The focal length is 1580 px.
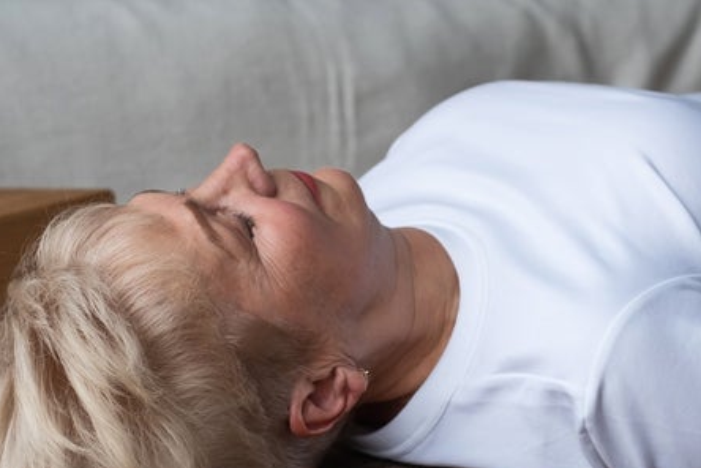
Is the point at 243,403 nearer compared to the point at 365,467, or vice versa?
the point at 243,403

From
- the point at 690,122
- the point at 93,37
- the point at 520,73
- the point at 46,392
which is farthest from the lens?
the point at 520,73

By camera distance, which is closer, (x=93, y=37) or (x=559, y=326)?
(x=559, y=326)

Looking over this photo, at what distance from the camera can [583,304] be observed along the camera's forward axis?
125cm

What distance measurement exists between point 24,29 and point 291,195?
2.78 ft

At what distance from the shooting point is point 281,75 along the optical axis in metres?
2.20

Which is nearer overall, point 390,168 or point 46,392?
point 46,392

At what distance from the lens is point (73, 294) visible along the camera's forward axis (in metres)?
1.19

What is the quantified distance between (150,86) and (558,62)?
0.73m

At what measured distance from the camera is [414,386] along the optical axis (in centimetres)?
138

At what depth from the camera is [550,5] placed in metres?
2.52

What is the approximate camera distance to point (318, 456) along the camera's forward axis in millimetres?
1365

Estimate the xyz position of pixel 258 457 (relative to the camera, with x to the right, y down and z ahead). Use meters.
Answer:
(-0.07, 0.18, 1.27)

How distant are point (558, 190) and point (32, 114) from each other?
0.84 metres

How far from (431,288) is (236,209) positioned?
0.64 feet

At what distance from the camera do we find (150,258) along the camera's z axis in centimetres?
122

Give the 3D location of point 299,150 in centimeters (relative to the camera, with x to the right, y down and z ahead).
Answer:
(-7, -12, 221)

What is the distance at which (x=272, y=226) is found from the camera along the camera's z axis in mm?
1245

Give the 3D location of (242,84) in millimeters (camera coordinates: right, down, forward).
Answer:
(-146, -202, 2161)

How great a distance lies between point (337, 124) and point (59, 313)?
110cm

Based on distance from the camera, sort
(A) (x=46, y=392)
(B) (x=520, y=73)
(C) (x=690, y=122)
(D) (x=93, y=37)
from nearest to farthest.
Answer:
(A) (x=46, y=392), (C) (x=690, y=122), (D) (x=93, y=37), (B) (x=520, y=73)

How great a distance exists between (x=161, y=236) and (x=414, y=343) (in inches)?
9.7

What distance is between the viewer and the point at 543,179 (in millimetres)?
1431
